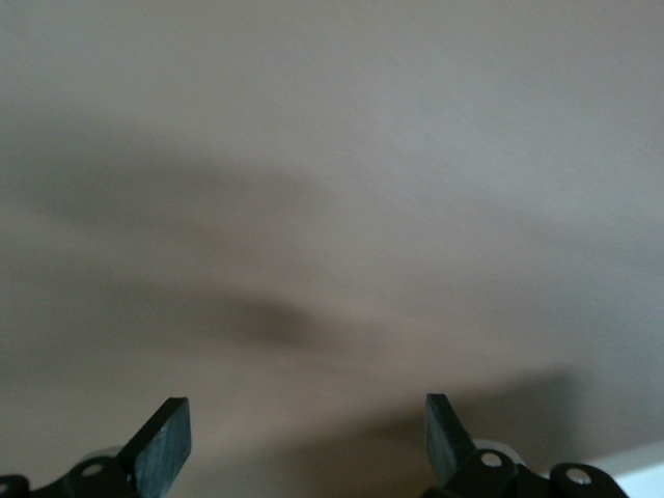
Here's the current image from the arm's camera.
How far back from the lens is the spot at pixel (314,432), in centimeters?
24.2
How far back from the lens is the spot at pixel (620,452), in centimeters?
27.2
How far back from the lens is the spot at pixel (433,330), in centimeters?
23.5
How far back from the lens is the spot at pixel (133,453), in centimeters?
11.5
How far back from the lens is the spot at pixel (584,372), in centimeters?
25.4
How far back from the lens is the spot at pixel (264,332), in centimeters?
22.4
